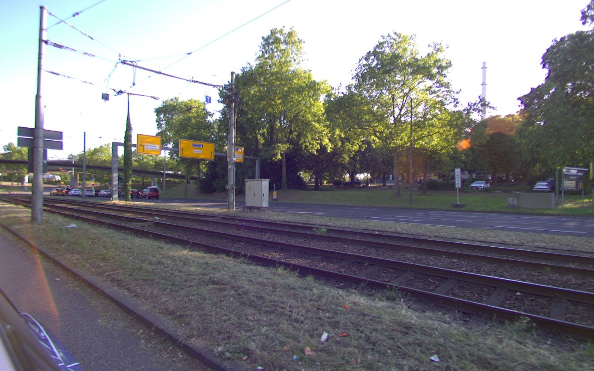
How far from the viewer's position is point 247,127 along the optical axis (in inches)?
1788

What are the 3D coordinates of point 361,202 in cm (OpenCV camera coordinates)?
(737, 181, 3284)

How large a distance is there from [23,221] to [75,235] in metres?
6.23

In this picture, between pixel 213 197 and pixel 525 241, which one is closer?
pixel 525 241

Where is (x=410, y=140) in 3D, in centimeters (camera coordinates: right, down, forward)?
(1128, -406, 2958)

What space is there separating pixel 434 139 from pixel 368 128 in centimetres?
764

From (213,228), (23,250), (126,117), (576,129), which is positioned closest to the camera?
(23,250)

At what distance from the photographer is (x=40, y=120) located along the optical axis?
11708 mm

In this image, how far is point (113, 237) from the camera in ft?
26.2

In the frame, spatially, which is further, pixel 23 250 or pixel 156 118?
pixel 156 118

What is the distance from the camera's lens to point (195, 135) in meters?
48.7

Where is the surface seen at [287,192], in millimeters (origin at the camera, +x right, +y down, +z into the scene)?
(-709, 1113, 43235)

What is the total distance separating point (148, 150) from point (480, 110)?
3241cm

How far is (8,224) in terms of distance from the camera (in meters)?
11.1

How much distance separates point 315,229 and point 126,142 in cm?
2465

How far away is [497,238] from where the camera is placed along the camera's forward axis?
8.81m

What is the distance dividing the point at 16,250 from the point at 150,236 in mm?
3161

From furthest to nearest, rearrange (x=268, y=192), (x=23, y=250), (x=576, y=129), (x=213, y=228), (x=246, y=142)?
(x=246, y=142) → (x=576, y=129) → (x=268, y=192) → (x=213, y=228) → (x=23, y=250)

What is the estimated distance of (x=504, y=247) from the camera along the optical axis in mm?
8004

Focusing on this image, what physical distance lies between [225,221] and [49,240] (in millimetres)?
7694

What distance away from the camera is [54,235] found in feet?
27.7

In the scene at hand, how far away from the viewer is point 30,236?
853 centimetres

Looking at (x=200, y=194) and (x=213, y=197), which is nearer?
(x=213, y=197)
